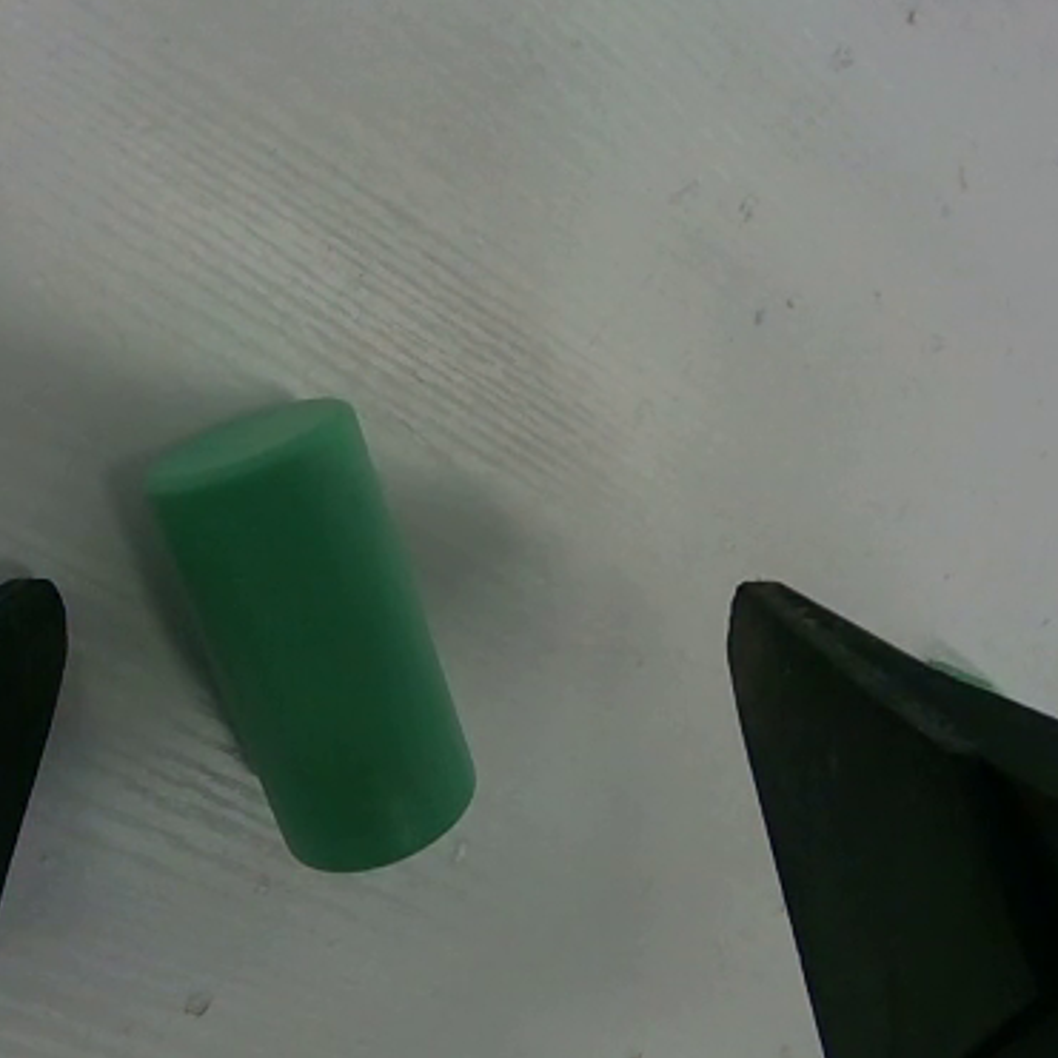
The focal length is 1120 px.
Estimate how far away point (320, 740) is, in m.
0.14
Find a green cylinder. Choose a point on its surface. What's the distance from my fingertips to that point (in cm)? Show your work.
Where the fingertips would meet: pixel (384, 660), depth ≈ 14.8 cm
Green cylinder: pixel (286, 546), depth ≈ 13.4 cm
Forward = object depth − fingertip depth = 13.4 − 14.8 = -1.4 cm
Right of the fingertips ≈ -1.1 cm
Down from the fingertips ≈ -1.6 cm
Straight-line distance = √(forward² + right² + down²) = √((-1.4)² + (-1.1)² + (-1.6)²) = 2.4 cm
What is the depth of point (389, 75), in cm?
15.6
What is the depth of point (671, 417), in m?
0.18
